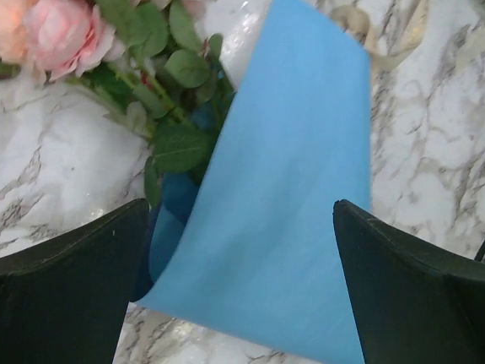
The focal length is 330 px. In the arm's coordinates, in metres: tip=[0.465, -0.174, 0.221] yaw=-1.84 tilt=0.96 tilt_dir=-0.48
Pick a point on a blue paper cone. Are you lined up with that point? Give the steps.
Blue paper cone: pixel (248, 268)
Going straight down, the gripper lands at: (213, 200)
Error right in the image ≈ 0.029 m
Error up in the image ≈ -0.051 m
Image right, in the arm's axes = (cos(yaw), sin(yaw)) = (cos(-1.84), sin(-1.84)) = (-0.266, -0.964)
Image up, in the arm's axes = (-sin(yaw), cos(yaw)) = (0.964, -0.266)
Move = error right * image right + error up * image up = 0.029 * (-0.266, -0.964) + (-0.051) * (0.964, -0.266) = (-0.057, -0.014) m
Goal = tip + move = (0.465, -0.174) + (-0.057, -0.014) = (0.408, -0.188) m
Distance to move = sqrt((-0.057)^2 + (-0.014)^2) = 0.059 m
Lined up (within 0.02 m)? 0.059 >= 0.02, so no
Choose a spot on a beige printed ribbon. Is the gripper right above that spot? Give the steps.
Beige printed ribbon: pixel (344, 18)
Going straight down, the gripper lands at: (213, 200)
Error right in the image ≈ 0.172 m
Error up in the image ≈ 0.203 m
Image right, in the arm's axes = (cos(yaw), sin(yaw)) = (cos(-1.84), sin(-1.84)) = (-0.266, -0.964)
Image up, in the arm's axes = (-sin(yaw), cos(yaw)) = (0.964, -0.266)
Move = error right * image right + error up * image up = 0.172 * (-0.266, -0.964) + 0.203 * (0.964, -0.266) = (0.150, -0.220) m
Goal = tip + move = (0.465, -0.174) + (0.150, -0.220) = (0.615, -0.394) m
Distance to move = sqrt(0.150^2 + (-0.220)^2) = 0.266 m
Lined up (within 0.02 m)? 0.266 >= 0.02, so no
